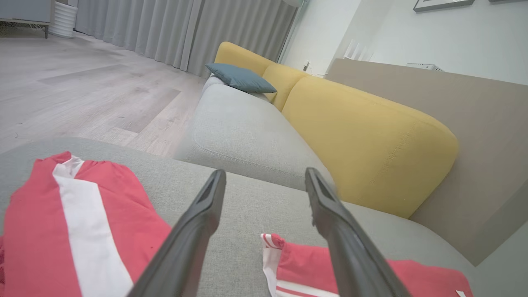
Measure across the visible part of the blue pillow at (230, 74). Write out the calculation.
Real size ~ 66.4 cm
Endpoints: (205, 65), (276, 91)
Size in the image = sqrt((276 - 205)**2 + (91 - 65)**2) = 76 px
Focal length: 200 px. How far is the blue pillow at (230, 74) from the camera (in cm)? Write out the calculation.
Depth = focal length * real size / size in the image = 200 * 66.4 / 76 = 174.7 cm
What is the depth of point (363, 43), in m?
1.713
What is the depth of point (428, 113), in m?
0.867
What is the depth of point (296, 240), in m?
0.319
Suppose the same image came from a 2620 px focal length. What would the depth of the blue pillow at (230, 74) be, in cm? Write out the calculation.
Depth = focal length * real size / size in the image = 2620 * 66.4 / 76 = 2289.1 cm
